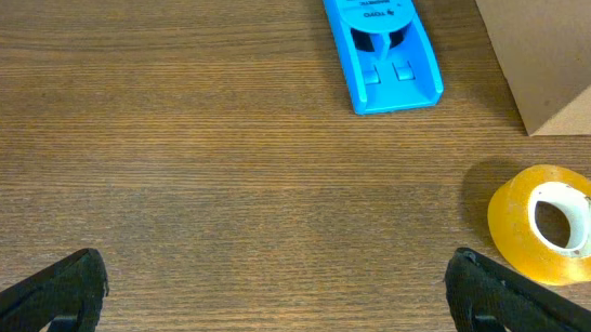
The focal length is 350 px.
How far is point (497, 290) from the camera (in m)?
0.074
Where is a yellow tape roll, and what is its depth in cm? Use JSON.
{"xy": [586, 261], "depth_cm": 15.9}
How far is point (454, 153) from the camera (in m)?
0.208
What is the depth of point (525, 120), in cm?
21.6
